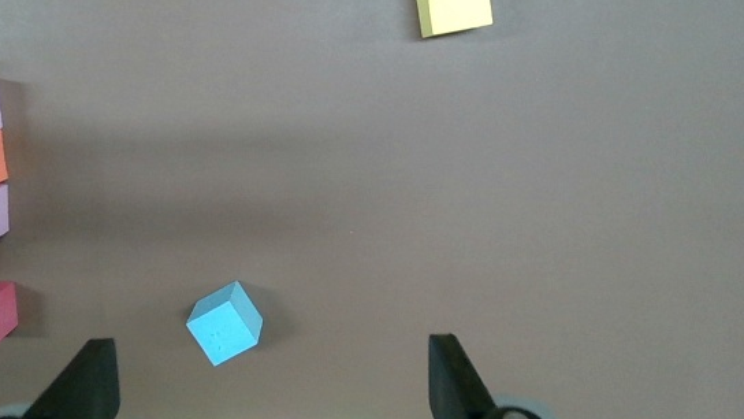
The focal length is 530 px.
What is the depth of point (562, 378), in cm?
64.5
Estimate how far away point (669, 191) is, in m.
0.60
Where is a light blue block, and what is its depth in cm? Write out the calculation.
Pixel: (226, 322)
Edge pixels: (196, 340), (254, 307)
Span in the image = √((254 - 196)² + (340 - 307)²) = 67 px
True span ≈ 7.5 cm
Depth = focal length × true span / span in the image = 530 × 7.5 / 67 = 59.3 cm
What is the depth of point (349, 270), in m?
0.63
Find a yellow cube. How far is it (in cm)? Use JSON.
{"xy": [453, 3], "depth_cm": 50.7}
